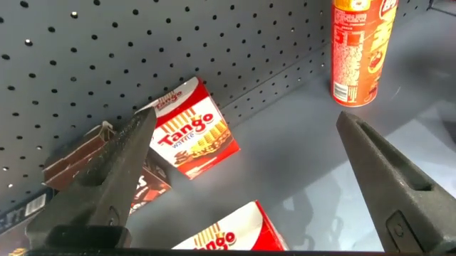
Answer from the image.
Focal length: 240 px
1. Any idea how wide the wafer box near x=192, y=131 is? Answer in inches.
Approximately 3.9 in.
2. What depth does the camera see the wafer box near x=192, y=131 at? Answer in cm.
The depth is 31.9 cm.
